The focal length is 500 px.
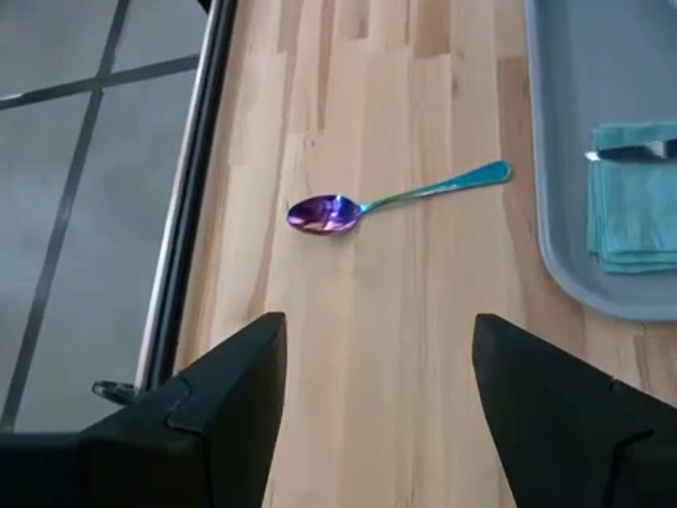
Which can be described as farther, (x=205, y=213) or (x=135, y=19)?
(x=135, y=19)

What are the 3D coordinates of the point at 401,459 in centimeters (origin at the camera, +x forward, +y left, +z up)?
(39.3, -4.9, -16.1)

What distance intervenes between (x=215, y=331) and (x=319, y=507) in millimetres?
189

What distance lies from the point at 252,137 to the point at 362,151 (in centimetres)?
13.7

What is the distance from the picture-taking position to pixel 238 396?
73 mm

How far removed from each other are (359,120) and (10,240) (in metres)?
1.989

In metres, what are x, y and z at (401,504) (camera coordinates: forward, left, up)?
(0.382, -0.048, -0.191)

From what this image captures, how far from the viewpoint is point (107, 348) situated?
1634 millimetres

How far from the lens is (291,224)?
0.476 m

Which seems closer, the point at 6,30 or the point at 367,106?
the point at 367,106

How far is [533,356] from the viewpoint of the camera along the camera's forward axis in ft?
0.273

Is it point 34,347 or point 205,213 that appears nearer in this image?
point 205,213

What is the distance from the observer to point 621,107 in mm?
418

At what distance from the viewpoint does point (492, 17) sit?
1.641ft

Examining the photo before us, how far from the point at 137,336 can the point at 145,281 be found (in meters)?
0.182

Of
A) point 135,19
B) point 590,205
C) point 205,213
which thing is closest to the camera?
point 590,205

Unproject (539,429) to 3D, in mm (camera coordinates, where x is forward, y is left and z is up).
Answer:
(79, -32, -28)

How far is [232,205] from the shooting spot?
54.0 cm

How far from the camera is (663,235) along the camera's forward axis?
0.366 metres

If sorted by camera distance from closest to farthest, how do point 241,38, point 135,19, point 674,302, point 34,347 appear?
point 674,302 → point 241,38 → point 34,347 → point 135,19

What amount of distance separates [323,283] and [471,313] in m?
0.137

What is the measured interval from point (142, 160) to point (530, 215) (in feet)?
5.677

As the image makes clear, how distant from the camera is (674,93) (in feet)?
1.329
